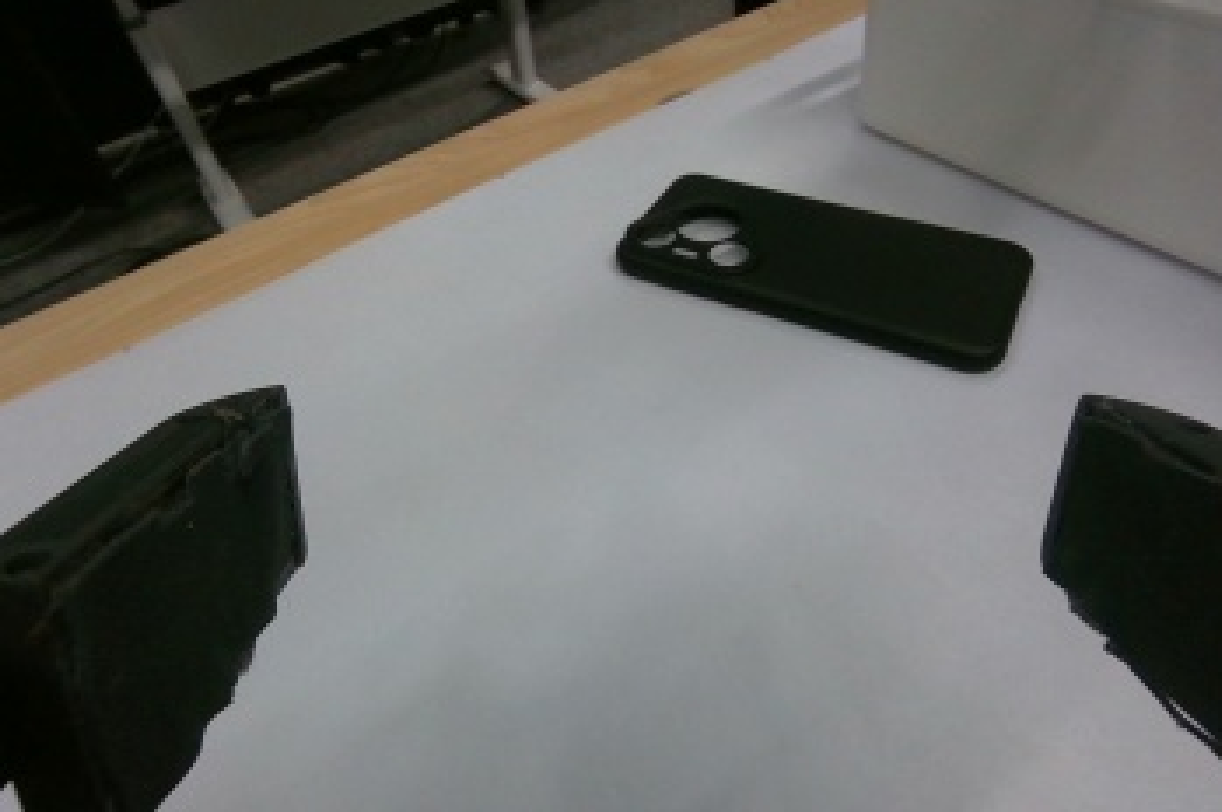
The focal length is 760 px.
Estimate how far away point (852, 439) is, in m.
0.263
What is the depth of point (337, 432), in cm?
28.5
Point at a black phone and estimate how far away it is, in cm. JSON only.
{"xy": [908, 285], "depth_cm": 30.0}
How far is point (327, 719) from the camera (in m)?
0.210
